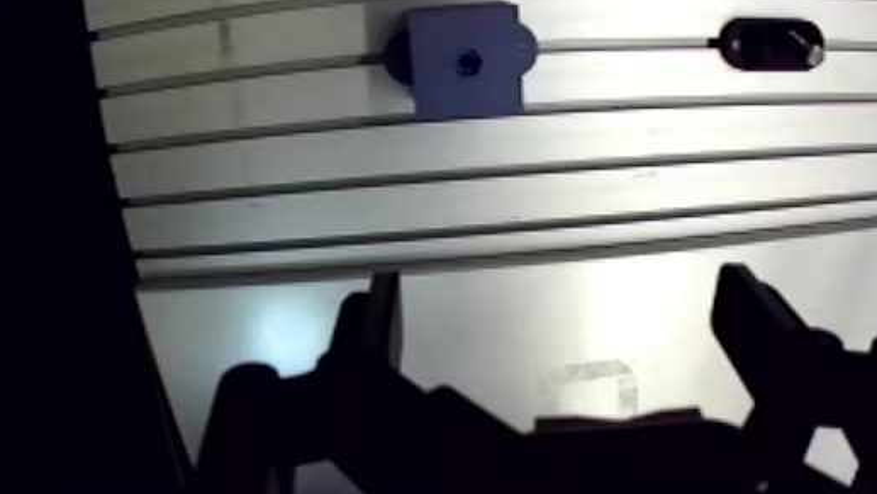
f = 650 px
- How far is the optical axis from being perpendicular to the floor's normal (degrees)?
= 68
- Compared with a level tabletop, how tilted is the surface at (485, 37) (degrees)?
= 1
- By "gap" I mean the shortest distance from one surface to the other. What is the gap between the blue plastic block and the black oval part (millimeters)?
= 157
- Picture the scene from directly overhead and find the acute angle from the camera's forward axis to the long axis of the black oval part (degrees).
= 88
